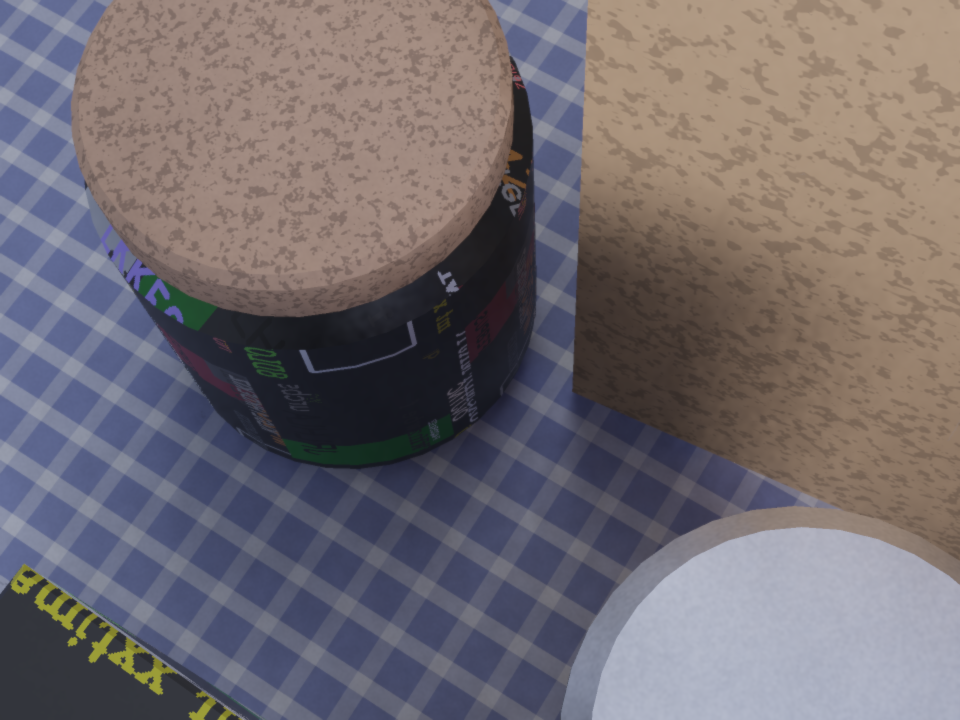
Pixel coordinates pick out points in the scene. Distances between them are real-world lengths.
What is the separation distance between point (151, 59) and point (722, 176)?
0.10m

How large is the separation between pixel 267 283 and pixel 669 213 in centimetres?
6.7

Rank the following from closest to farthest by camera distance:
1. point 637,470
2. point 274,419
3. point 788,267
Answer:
1. point 788,267
2. point 274,419
3. point 637,470

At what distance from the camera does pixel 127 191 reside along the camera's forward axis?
236 mm

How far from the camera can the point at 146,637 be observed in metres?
0.31

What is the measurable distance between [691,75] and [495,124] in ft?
0.19

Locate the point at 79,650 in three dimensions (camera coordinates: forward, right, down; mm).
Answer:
(146, -42, 31)

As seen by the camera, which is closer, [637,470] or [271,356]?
[271,356]

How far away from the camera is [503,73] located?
242mm

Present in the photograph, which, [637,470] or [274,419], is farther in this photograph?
[637,470]

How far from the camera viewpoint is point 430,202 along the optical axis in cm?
23.2

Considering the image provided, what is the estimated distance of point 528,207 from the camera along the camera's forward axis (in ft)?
0.87

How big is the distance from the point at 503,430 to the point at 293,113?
0.11 metres

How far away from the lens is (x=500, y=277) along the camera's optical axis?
0.866 feet

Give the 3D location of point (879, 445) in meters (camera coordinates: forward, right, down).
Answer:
(0.269, 0.077, 0.017)

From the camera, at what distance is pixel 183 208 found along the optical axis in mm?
234

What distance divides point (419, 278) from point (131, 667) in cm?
11.3

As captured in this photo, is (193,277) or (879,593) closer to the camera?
(879,593)

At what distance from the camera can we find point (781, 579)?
183mm

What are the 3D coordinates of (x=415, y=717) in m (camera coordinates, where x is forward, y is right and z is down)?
(0.298, -0.014, 0.077)

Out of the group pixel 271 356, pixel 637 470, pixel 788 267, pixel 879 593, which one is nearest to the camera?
pixel 879 593

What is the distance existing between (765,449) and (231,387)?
4.50 inches

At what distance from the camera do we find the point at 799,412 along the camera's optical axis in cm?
27.2
